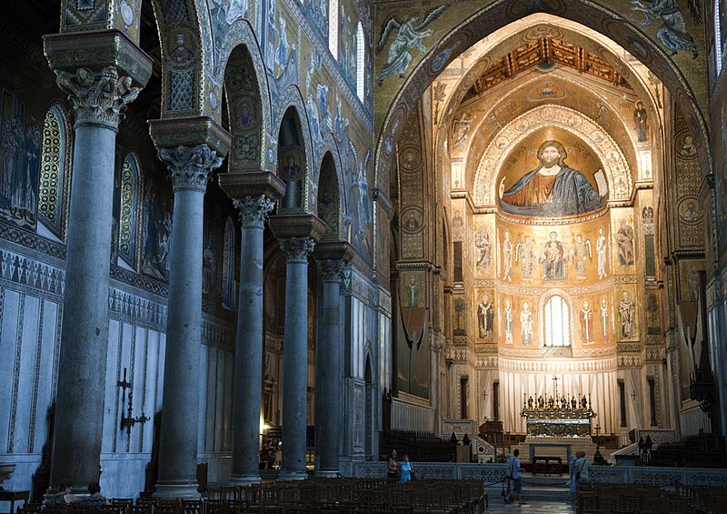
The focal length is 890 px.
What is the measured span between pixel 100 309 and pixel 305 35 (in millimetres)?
10905

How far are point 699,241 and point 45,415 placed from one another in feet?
74.3

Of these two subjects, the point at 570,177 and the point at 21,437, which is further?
the point at 570,177

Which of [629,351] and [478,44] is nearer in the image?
[478,44]

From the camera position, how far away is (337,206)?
2250cm

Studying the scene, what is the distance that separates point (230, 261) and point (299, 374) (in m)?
7.44

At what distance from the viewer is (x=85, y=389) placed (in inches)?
406

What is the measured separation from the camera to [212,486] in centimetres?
1917

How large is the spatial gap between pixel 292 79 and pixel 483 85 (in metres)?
23.7

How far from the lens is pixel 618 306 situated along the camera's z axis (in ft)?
138

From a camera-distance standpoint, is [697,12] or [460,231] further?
[460,231]

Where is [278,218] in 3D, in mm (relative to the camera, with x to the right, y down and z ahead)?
(-1896, -852, 19828)

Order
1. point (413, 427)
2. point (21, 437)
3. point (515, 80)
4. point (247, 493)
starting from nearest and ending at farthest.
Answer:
1. point (247, 493)
2. point (21, 437)
3. point (413, 427)
4. point (515, 80)

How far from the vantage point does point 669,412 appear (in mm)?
38344

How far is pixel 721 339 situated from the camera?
2338cm

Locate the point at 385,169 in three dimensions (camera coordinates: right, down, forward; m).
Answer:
(0.70, -2.75, 28.00)

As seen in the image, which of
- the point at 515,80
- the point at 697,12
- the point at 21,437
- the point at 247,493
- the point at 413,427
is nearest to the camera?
the point at 247,493

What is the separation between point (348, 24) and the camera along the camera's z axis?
969 inches

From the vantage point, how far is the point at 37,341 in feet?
53.7

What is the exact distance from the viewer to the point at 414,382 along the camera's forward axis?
1266 inches

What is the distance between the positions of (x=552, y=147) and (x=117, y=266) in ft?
102

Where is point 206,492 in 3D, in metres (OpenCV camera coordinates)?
(-2.73, 4.10, 15.47)

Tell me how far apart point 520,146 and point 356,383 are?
25.2m
